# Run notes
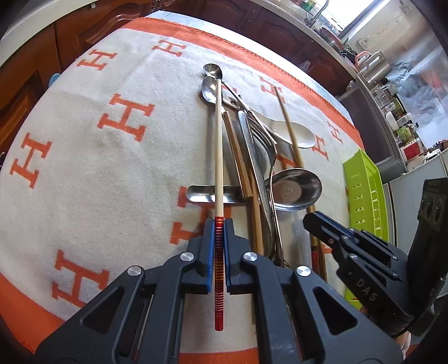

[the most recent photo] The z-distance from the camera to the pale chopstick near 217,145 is 14.2cm.
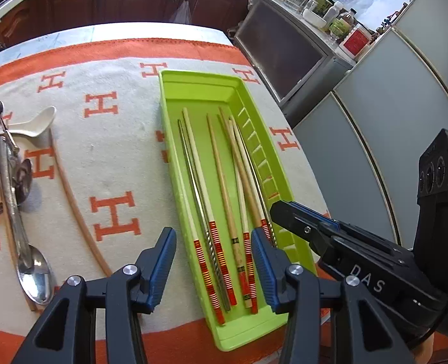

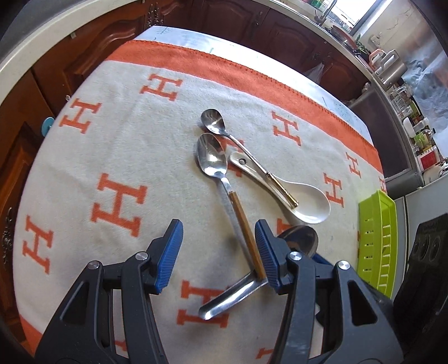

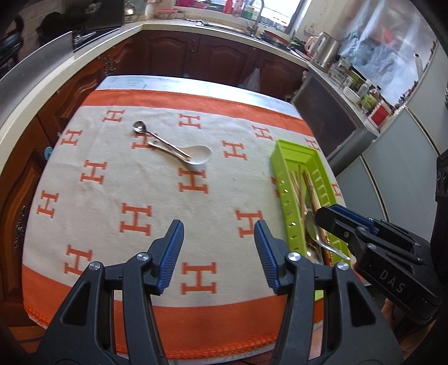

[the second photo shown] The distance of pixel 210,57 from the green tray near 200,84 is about 14.2cm.
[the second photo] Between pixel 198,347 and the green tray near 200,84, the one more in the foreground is pixel 198,347.
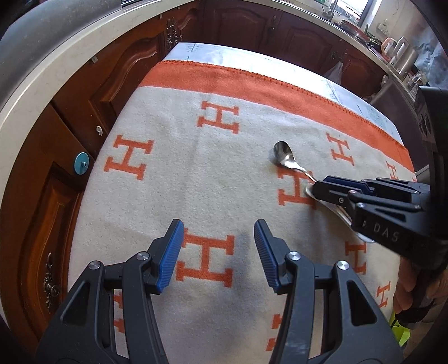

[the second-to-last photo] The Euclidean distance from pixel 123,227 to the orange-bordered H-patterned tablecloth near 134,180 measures 7.8cm.
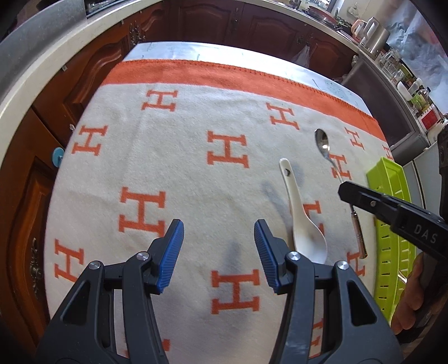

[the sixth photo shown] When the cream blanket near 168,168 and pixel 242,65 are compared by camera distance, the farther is pixel 242,65.
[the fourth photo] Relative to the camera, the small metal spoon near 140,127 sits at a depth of 29.8cm.
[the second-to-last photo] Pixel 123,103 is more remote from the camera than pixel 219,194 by 14.3cm.
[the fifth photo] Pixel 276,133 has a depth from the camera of 18.7cm.
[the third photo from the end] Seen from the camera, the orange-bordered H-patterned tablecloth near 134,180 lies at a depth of 24.8cm.
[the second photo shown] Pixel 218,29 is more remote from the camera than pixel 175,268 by 69.3cm.
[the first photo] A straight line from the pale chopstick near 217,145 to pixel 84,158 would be 11.3cm long.
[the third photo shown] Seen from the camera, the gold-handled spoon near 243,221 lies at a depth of 14.6cm.
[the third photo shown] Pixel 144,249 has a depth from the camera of 12.0cm.
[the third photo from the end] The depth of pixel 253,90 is 101.6cm.
